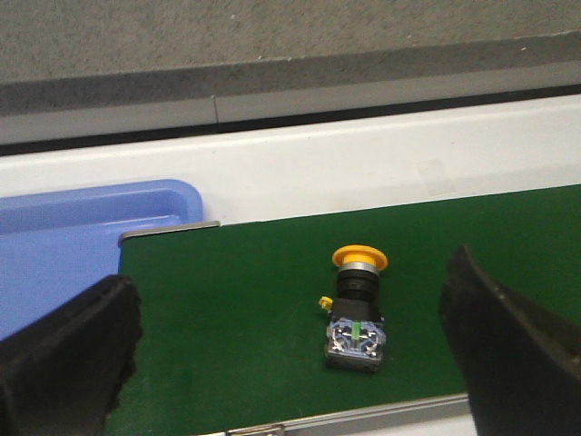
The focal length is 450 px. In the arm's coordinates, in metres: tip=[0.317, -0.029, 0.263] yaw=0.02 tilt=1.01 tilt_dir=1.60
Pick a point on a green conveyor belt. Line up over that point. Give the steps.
Green conveyor belt: at (231, 347)
Where the gripper would land: below the picture
Offset right in the picture ≈ -0.035 m
Offset up in the picture ≈ 0.057 m
Picture right, in the arm's axes = (cos(yaw), sin(yaw)) = (cos(0.02), sin(0.02)) = (1.000, 0.020)
Picture up, in the arm's axes = (-sin(yaw), cos(yaw)) = (-0.020, 1.000)
Move = offset right × picture right + offset up × picture up = -0.035 × (1.000, 0.020) + 0.057 × (-0.020, 1.000) = (-0.036, 0.056) m
Target = tip + move = (0.317, -0.029) + (-0.036, 0.056) = (0.281, 0.027) m
Distance to move = √((-0.036)² + 0.056²) = 0.067 m
Lined up already (within 0.02 m)? 0.067 ≥ 0.02, so no
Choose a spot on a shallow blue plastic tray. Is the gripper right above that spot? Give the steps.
Shallow blue plastic tray: at (59, 236)
Where the gripper would land: below the picture
Offset right in the picture ≈ -0.212 m
Offset up in the picture ≈ 0.184 m
Picture right, in the arm's axes = (cos(yaw), sin(yaw)) = (cos(0.02), sin(0.02)) = (1.000, 0.020)
Picture up, in the arm's axes = (-sin(yaw), cos(yaw)) = (-0.020, 1.000)
Move = offset right × picture right + offset up × picture up = -0.212 × (1.000, 0.020) + 0.184 × (-0.020, 1.000) = (-0.216, 0.180) m
Target = tip + move = (0.317, -0.029) + (-0.216, 0.180) = (0.101, 0.151) m
Distance to move = √((-0.216)² + 0.180²) = 0.281 m
Lined up (within 0.02 m)? 0.281 ≥ 0.02, so no
